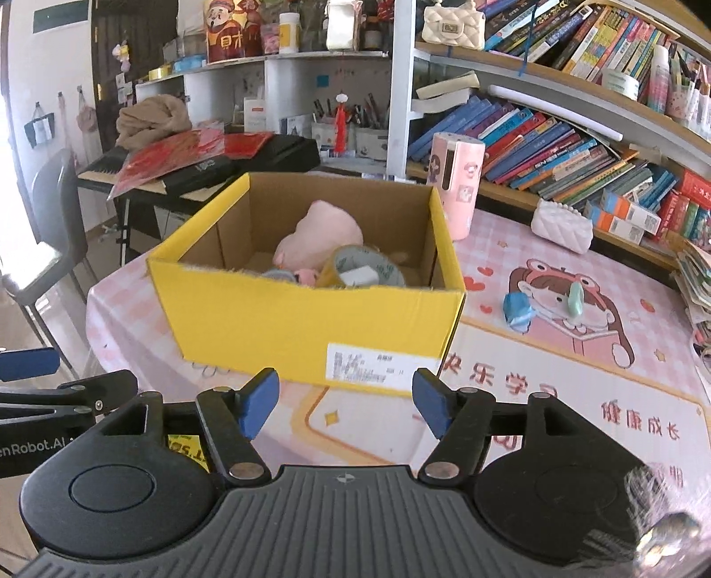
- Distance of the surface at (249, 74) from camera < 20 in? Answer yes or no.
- No.
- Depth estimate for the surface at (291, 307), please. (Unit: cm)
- 23.0 cm.
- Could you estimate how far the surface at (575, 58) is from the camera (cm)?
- 41.2 cm.
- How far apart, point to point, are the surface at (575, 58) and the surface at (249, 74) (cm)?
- 109.5 cm.
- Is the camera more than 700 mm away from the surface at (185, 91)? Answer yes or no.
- Yes.
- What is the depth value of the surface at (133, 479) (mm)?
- 44 mm.
